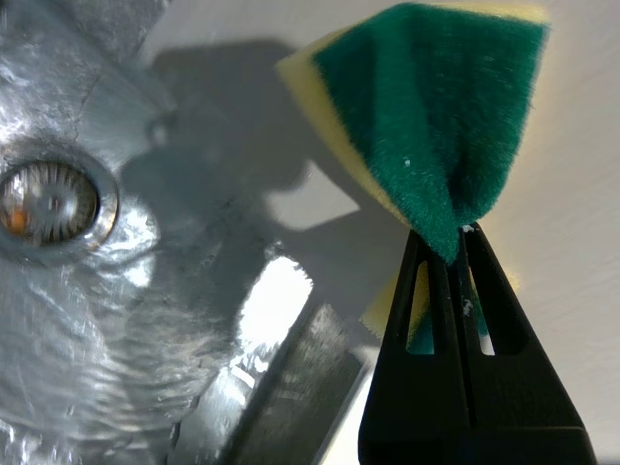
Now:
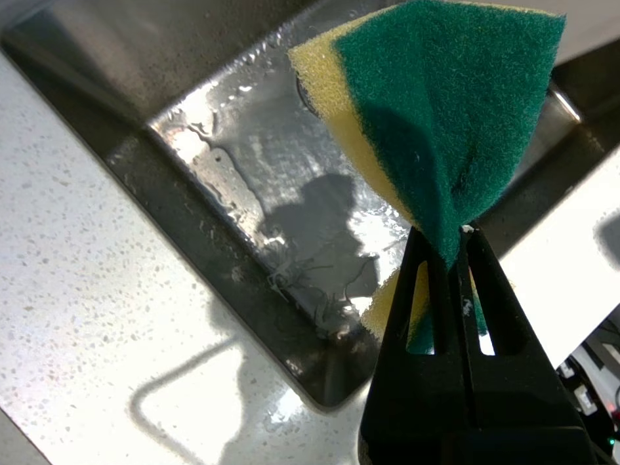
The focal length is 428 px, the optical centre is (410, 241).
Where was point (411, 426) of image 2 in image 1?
on the gripper
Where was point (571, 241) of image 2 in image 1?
hidden
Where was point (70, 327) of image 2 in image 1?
out of view
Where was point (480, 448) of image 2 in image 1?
on the gripper
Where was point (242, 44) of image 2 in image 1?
out of view
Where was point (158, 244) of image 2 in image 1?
out of view
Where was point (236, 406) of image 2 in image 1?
out of view
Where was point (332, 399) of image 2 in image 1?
out of view
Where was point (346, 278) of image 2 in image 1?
[163, 448]
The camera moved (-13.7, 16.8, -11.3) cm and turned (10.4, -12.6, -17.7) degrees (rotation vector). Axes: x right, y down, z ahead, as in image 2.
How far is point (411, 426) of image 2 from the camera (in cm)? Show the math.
In image 1: it moves with the camera, so can't triangulate
Depth by eye ≈ 6.6 cm
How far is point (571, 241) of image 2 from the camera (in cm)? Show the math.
In image 1: hidden, so can't triangulate
Depth by eye ≈ 37.5 cm
